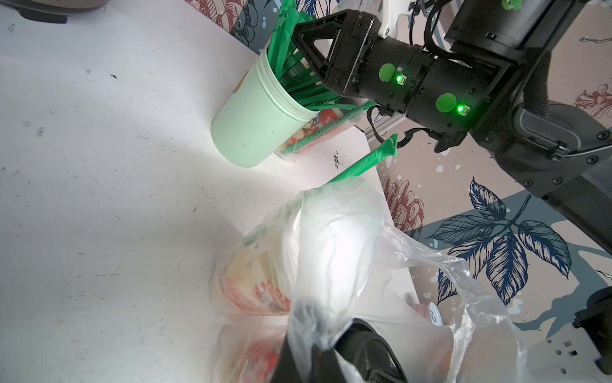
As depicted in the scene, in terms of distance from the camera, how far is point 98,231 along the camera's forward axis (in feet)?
0.699

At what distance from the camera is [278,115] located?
0.947 feet

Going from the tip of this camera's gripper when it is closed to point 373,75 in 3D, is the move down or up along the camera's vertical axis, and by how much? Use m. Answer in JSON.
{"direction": "up", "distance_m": 0.153}

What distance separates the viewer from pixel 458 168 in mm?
691

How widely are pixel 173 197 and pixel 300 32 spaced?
0.794 feet

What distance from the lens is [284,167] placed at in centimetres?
45.6

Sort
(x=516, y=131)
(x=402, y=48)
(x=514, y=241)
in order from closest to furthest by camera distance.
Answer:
(x=516, y=131)
(x=402, y=48)
(x=514, y=241)

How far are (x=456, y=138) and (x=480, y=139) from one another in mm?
22

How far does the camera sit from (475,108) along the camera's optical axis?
184mm

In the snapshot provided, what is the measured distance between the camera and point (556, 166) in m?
0.164

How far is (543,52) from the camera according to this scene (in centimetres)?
15.6

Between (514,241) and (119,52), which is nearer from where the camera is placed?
(119,52)

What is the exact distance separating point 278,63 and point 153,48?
226 mm

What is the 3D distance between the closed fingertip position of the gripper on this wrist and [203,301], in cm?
21.3

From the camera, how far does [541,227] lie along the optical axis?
0.535 m

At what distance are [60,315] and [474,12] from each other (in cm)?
40.0

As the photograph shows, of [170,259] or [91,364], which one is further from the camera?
[170,259]

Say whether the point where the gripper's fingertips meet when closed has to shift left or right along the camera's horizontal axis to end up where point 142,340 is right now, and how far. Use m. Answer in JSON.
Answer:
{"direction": "left", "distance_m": 0.156}

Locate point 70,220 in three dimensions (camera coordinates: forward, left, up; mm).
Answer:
(202, 220, -29)

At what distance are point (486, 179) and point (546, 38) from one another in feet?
1.986

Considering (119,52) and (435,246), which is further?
(435,246)

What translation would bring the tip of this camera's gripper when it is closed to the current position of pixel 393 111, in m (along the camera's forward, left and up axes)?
(0.132, -0.095, 0.126)

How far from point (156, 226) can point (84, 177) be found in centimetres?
8.1

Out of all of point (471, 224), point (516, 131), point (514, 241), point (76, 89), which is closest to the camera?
point (516, 131)

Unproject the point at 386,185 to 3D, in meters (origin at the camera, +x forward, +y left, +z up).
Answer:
(0.874, -0.335, 0.007)

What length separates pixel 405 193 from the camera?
81.1 cm

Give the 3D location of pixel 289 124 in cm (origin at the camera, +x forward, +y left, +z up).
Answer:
(30.5, 2.1, 8.3)
